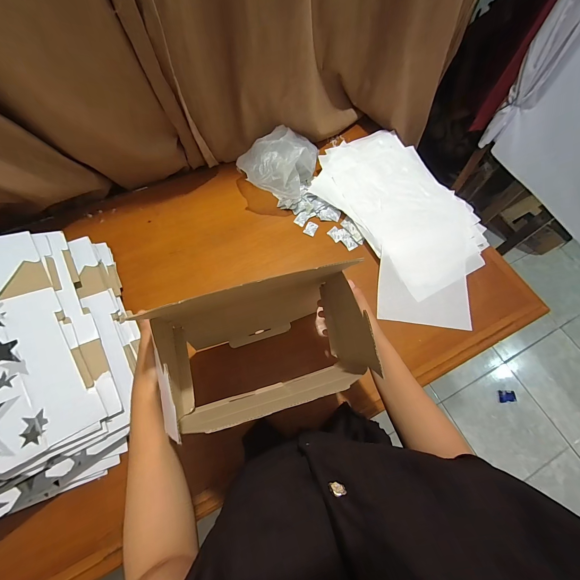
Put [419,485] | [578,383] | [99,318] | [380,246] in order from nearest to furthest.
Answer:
[419,485], [99,318], [380,246], [578,383]

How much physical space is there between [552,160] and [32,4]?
1.29 meters

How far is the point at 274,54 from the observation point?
0.55 metres

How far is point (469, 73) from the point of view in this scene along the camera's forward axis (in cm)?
129.6

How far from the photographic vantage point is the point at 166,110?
0.58 m

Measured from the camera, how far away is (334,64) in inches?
27.51

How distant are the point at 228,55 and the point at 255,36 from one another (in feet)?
0.23

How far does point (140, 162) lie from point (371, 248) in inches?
23.79

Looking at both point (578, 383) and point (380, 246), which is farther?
point (578, 383)

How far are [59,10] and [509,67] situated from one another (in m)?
1.18

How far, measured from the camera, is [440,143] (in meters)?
1.61

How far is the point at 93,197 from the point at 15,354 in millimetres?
460

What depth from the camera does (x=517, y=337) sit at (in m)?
1.35

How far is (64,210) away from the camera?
0.71 metres

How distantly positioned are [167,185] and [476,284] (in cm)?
84.9

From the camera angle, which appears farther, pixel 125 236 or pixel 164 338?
pixel 125 236

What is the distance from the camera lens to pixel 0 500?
0.42 m

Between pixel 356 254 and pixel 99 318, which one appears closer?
pixel 99 318

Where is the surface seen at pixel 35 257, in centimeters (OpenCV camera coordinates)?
(-50.7, -6.5, 54.7)

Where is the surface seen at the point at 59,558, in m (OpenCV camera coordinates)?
(-0.419, 0.488, 0.498)

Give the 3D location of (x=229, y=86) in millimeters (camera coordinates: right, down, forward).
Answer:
(-133, -447, 602)

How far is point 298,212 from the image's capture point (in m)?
0.73

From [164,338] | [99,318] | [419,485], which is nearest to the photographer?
[419,485]
